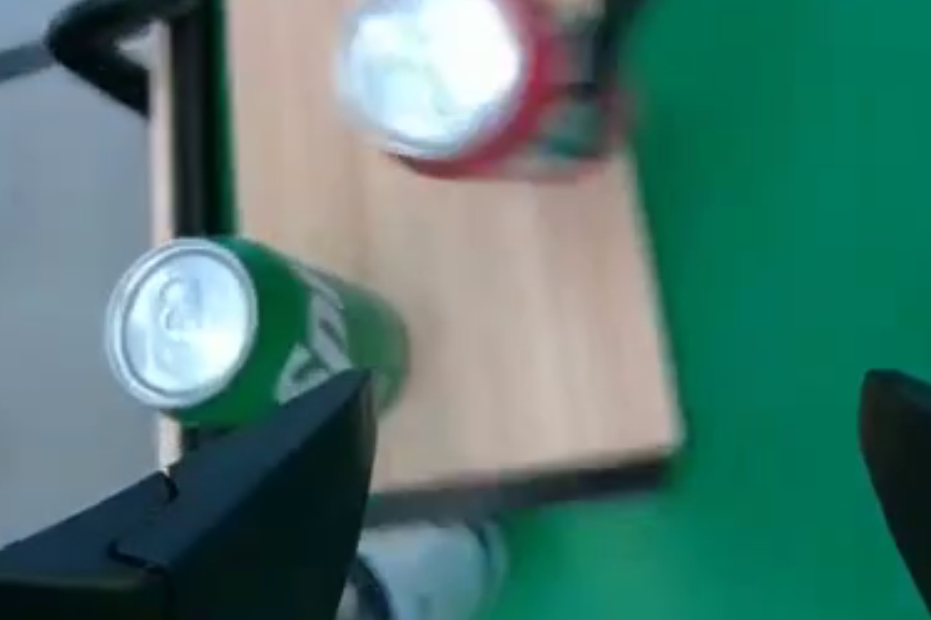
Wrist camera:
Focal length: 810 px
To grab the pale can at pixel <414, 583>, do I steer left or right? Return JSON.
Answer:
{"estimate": "left"}
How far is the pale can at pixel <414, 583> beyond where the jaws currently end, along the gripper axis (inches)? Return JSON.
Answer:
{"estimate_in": 4.4}
